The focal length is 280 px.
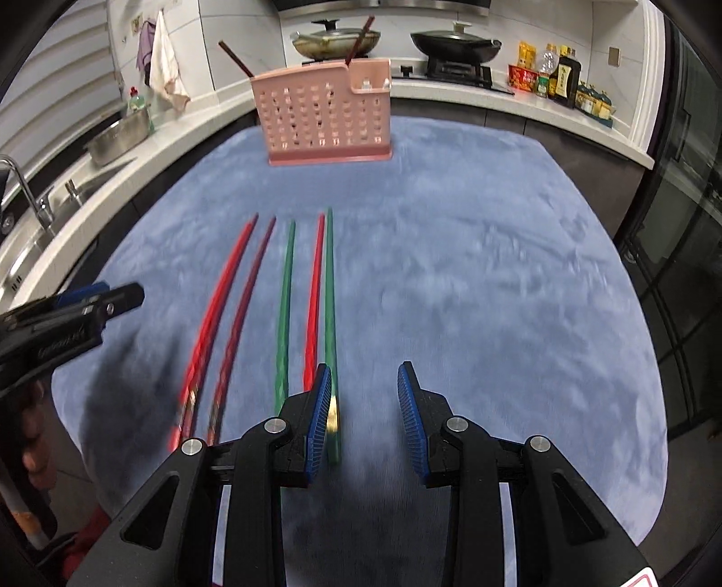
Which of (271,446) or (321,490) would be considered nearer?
(271,446)

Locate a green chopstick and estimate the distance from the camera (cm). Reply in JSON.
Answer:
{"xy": [285, 293], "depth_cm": 21.8}

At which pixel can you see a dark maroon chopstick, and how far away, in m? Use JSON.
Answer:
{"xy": [246, 298], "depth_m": 0.218}

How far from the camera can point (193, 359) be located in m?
0.187

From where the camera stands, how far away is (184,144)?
1.450ft

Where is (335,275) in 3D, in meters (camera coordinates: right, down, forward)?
(-0.023, -0.023, 0.229)

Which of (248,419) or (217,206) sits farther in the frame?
(217,206)

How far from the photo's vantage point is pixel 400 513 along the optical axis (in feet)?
0.402

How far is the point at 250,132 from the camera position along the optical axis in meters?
0.501

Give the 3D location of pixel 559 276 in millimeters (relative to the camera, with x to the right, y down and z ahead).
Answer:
(183, -25, 214)

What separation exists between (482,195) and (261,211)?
26.0cm

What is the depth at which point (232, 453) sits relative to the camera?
6.9cm

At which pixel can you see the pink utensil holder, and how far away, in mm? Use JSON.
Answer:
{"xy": [323, 114], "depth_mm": 300}

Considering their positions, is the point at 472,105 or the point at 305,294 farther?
the point at 472,105

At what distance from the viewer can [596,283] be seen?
206 millimetres

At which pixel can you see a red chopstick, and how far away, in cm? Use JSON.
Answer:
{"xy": [216, 311], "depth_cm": 21.3}

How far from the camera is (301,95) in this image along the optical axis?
10.95 inches

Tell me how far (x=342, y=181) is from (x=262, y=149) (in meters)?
0.227

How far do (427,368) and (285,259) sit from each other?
0.154 meters

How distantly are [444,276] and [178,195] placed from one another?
425 mm

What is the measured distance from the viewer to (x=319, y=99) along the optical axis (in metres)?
0.281
